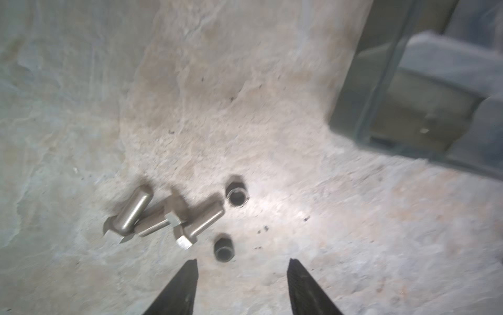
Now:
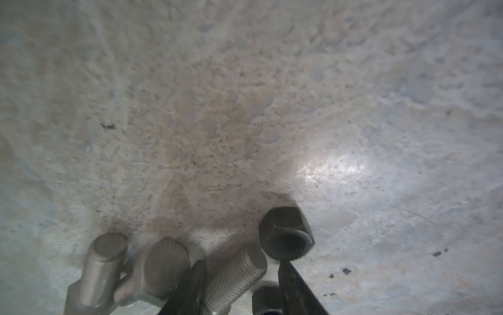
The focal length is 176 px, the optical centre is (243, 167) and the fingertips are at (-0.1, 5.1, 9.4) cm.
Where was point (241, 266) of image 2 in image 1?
[214, 209]
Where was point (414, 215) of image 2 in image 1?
[291, 194]
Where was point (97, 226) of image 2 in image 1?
[138, 181]
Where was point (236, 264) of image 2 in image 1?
[212, 208]
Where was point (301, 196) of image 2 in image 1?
[245, 177]
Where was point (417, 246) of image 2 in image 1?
[296, 213]
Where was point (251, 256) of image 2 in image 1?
[220, 204]
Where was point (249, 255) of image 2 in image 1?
[219, 203]
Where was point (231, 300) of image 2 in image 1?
[206, 228]
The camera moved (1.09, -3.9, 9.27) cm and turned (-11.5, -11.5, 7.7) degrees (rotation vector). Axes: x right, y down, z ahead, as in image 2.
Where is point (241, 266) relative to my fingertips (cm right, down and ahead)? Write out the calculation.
In image 1: (214, 209)
Lens distortion: small
With the camera's turn undone = (214, 209) rotated by (11.5, 11.5, -7.7) degrees = (253, 174)
Disparity in y = 174 − 266 = -92 px
Pixels from centre = 174 − 167 = 7 px
Depth = (focal length × move down − pixels from centre × move ahead) / disparity = (176 × (-3.9) − 7 × 9.27) / (-92) = (-686.4 − 64.89) / (-92) = -751.29 / (-92) = 8.2 cm
Right of the camera ≈ 0.0 cm
Down from the camera ≈ 4.3 cm
Offset = (right, down, depth) − fingertips = (0.0, 4.3, 8.2) − (-0.1, 5.1, 9.4) = (0.1, -0.8, -1.2) cm
Between the fingers? maybe
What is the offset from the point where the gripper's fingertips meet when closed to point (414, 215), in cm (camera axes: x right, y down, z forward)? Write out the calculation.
In image 1: (291, 194)
Lens distortion: small
With the camera's turn undone = (291, 194) rotated by (11.5, 11.5, -7.7) degrees = (332, 150)
Disparity in x = 332 − 414 = -82 px
Pixels from centre = 332 − 243 = 89 px
Depth = (focal length × move right − pixels from centre × move ahead) / disparity = (176 × 1.09 − 89 × 9.27) / (-82) = (191.84 − 825.03) / (-82) = -633.19 / (-82) = 7.7 cm
Right of the camera = (x − centre x) × depth / focal length = (414 − 243) × 7.7 / 176 = 7.5 cm
Down from the camera = (y − centre y) × depth / focal length = (215 − 167) × 7.7 / 176 = 2.1 cm
Offset = (right, down, depth) − fingertips = (7.5, 2.1, 7.7) − (-0.1, 5.1, 9.4) = (7.6, -3.0, -1.7) cm
Between the fingers? no
